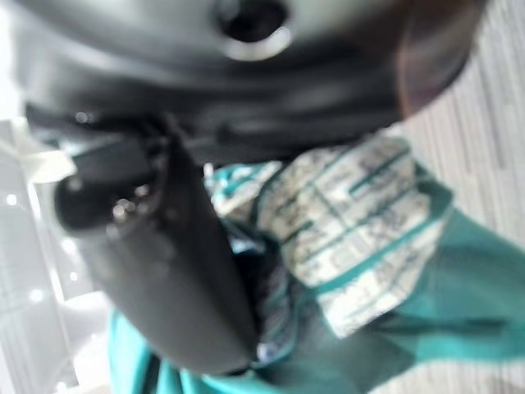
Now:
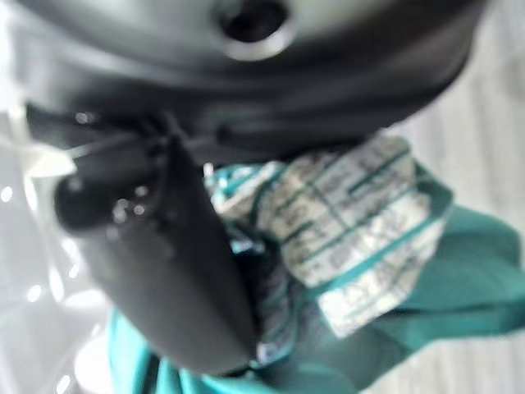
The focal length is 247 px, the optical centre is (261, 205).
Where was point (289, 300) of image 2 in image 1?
moved
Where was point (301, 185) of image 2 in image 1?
moved
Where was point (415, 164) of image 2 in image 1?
on the gripper
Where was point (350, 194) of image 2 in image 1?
moved
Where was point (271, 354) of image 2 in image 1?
moved
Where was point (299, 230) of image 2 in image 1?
moved
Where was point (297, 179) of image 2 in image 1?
moved
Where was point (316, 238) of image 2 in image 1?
moved
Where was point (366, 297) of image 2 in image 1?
moved
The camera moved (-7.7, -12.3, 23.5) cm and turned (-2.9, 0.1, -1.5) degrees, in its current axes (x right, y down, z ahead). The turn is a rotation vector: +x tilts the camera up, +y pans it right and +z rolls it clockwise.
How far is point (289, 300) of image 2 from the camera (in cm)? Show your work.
In image 1: it moved, so can't triangulate
Depth by eye ≈ 8.2 cm
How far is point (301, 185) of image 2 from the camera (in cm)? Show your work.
In image 1: it moved, so can't triangulate
Depth by eye ≈ 7.3 cm
